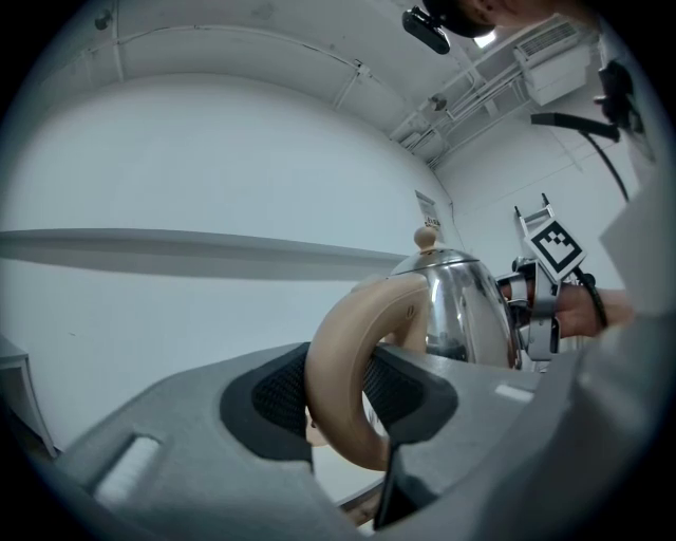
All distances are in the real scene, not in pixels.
> How far apart, point to point, are the spot at pixel (359, 239) and the spot at pixel (311, 309)? Reply in plain English.
They're about 0.456 meters apart.
> What distance is the spot at pixel (282, 154) from the camera at? Reply in plain English.
About 0.738 meters from the camera.
> Does the spot at pixel (311, 309) lie beyond 0.3 meters of the camera? Yes or no?
Yes.
> Next, the distance between the spot at pixel (369, 249) and the spot at pixel (282, 154). Reply in plain English.
About 0.721 meters apart.
